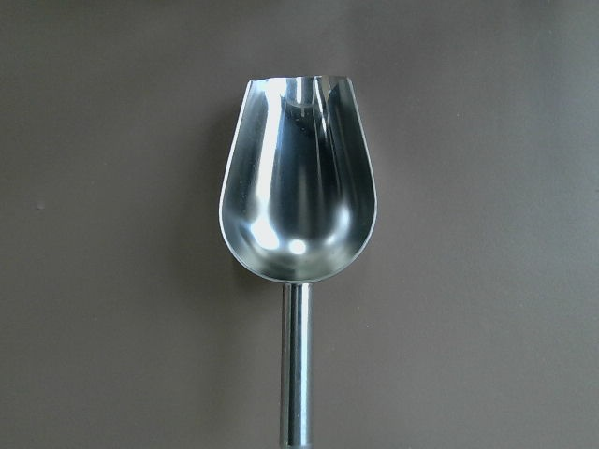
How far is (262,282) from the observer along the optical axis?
0.307m

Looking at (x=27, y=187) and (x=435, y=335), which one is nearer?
(x=435, y=335)

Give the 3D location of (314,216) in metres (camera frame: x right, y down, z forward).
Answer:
(0.009, -0.004, 0.286)

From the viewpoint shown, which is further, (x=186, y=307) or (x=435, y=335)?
(x=186, y=307)

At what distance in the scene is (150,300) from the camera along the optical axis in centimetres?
31.6

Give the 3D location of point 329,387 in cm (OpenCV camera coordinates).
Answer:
(2.0, 11.3, 29.8)

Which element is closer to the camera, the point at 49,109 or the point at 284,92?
the point at 284,92

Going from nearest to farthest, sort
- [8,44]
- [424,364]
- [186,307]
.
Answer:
1. [424,364]
2. [186,307]
3. [8,44]

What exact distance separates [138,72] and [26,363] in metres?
0.235

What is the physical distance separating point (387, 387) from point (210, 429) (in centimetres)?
12.9

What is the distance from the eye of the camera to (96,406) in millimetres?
318

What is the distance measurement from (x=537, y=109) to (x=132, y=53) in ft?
0.960

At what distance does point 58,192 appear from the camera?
0.329m

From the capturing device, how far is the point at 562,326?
28.2cm

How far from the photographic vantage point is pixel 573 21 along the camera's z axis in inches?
11.39

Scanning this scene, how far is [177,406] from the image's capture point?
1.019ft

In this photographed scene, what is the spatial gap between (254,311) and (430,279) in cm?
12.4

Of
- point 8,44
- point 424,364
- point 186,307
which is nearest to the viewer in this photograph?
point 424,364

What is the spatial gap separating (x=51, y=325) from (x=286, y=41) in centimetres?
27.4

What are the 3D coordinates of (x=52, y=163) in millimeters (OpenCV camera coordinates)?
(-189, -46, 330)

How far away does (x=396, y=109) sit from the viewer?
0.301 m

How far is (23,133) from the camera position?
1.097ft

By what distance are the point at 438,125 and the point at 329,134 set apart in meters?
0.076
